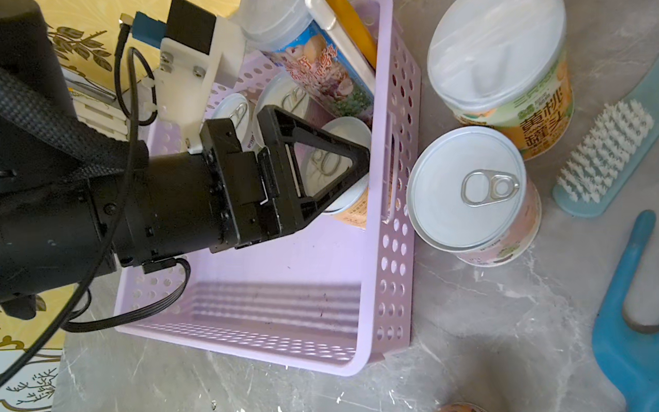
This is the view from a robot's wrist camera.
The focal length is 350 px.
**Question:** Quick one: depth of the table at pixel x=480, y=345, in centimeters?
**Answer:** 23.5 cm

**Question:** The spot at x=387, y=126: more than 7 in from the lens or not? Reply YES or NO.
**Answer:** YES

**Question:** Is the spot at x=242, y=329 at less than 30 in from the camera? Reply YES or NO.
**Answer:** YES

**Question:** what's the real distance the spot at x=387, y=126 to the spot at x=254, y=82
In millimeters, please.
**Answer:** 196 mm

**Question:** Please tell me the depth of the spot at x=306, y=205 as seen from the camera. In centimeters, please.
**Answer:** 21.6 cm

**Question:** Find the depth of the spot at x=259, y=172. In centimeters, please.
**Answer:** 21.3 cm

